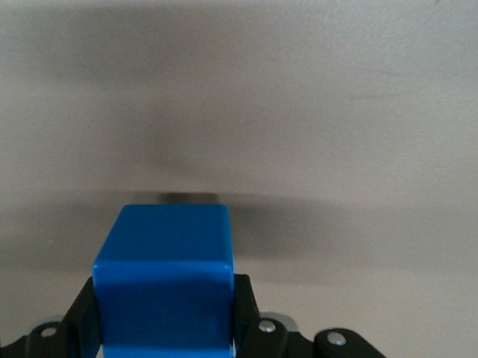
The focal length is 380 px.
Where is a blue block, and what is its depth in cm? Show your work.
Position in the image: (163, 268)
Edges: (94, 288), (232, 288)
Size in the image = 232 - 94 = 138 px
True size ≈ 4.9 cm
Depth = focal length * true size / size in the image = 380 * 4.9 / 138 = 13.5 cm
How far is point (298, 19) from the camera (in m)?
0.150
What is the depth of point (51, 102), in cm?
17.3
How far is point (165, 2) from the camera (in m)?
0.152
